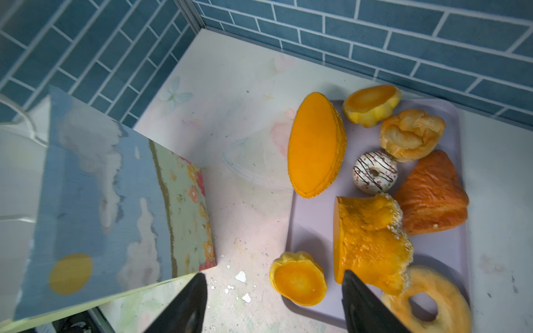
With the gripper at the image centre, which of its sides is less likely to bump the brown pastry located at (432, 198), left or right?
left
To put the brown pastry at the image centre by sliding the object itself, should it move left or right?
left
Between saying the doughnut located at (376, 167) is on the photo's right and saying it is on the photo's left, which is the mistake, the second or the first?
the second
